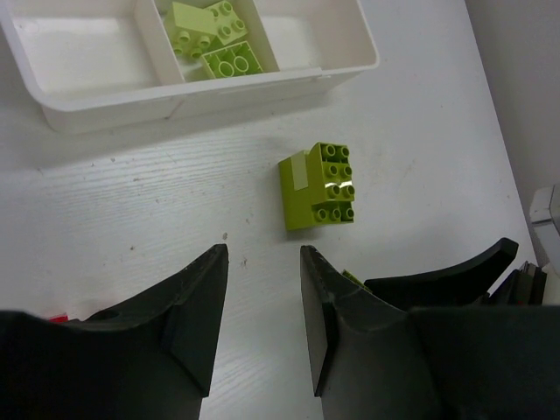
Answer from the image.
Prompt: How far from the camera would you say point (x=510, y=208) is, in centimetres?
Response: 57.4

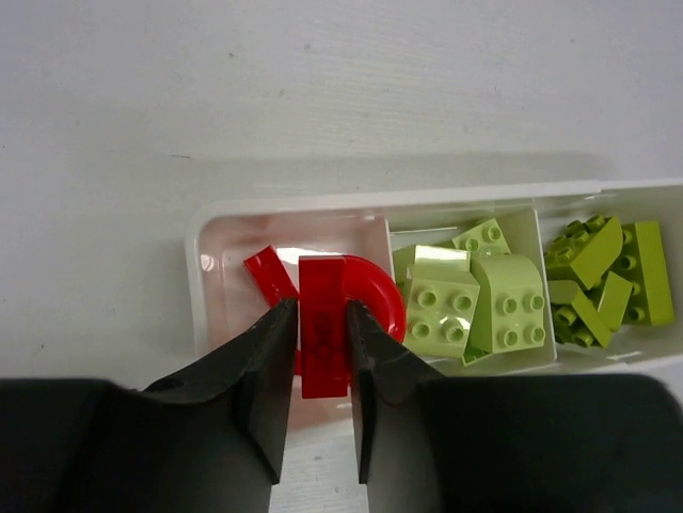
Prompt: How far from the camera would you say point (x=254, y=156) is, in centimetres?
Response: 22.9

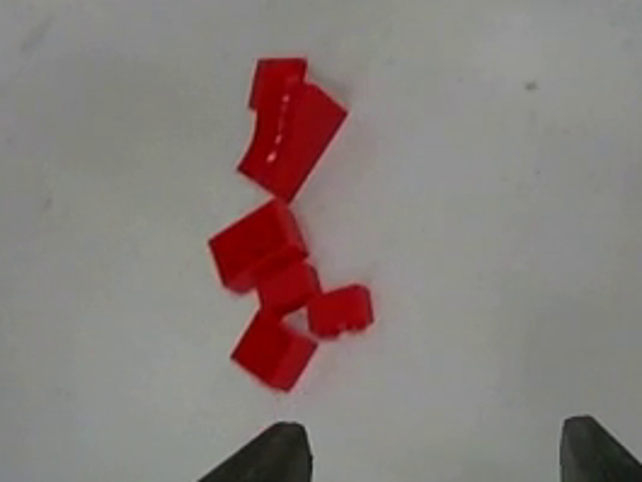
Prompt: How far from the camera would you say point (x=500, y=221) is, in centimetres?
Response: 24.4

